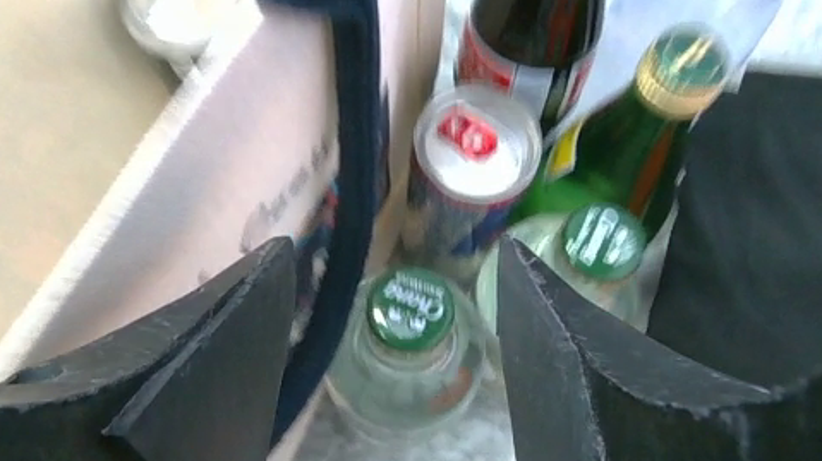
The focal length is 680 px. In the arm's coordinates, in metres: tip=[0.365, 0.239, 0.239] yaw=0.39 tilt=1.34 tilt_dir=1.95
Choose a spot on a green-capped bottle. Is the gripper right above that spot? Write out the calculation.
Green-capped bottle: pixel (405, 372)
Going straight down, the gripper lands at: (395, 321)
Error right in the picture ≈ 0.004 m
Error up in the picture ≈ -0.009 m
Picture right, in the arm's axes = (cos(yaw), sin(yaw)) = (cos(0.39), sin(0.39)) = (0.925, 0.380)
Picture up, in the arm's axes = (-sin(yaw), cos(yaw)) = (-0.380, 0.925)
Move = error right × picture right + error up × picture up = 0.004 × (0.925, 0.380) + (-0.009) × (-0.380, 0.925) = (0.007, -0.007) m
Target = tip + move = (0.365, 0.239) + (0.007, -0.007) = (0.372, 0.232) m
Distance to move = √(0.007² + (-0.007)²) = 0.010 m
Lined up (within 0.02 m)? 0.010 < 0.02, so yes
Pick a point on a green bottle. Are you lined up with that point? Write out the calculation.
Green bottle: pixel (618, 156)
Going straight down, the gripper lands at: (395, 321)
Error right in the picture ≈ 0.089 m
Error up in the picture ≈ 0.078 m
Picture right, in the arm's axes = (cos(yaw), sin(yaw)) = (cos(0.39), sin(0.39)) = (0.925, 0.380)
Picture up, in the arm's axes = (-sin(yaw), cos(yaw)) = (-0.380, 0.925)
Move = error right × picture right + error up × picture up = 0.089 × (0.925, 0.380) + 0.078 × (-0.380, 0.925) = (0.053, 0.106) m
Target = tip + move = (0.365, 0.239) + (0.053, 0.106) = (0.418, 0.345) m
Distance to move = √(0.053² + 0.106²) = 0.119 m
Lined up (within 0.02 m)? 0.119 ≥ 0.02, so no
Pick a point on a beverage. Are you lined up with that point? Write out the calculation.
Beverage: pixel (477, 139)
Going straight down, the gripper lands at: (395, 321)
Error right in the picture ≈ 0.032 m
Error up in the picture ≈ 0.083 m
Picture right, in the arm's axes = (cos(yaw), sin(yaw)) = (cos(0.39), sin(0.39)) = (0.925, 0.380)
Picture up, in the arm's axes = (-sin(yaw), cos(yaw)) = (-0.380, 0.925)
Move = error right × picture right + error up × picture up = 0.032 × (0.925, 0.380) + 0.083 × (-0.380, 0.925) = (-0.002, 0.089) m
Target = tip + move = (0.365, 0.239) + (-0.002, 0.089) = (0.363, 0.328) m
Distance to move = √((-0.002)² + 0.089²) = 0.089 m
Lined up (within 0.02 m)? 0.089 ≥ 0.02, so no
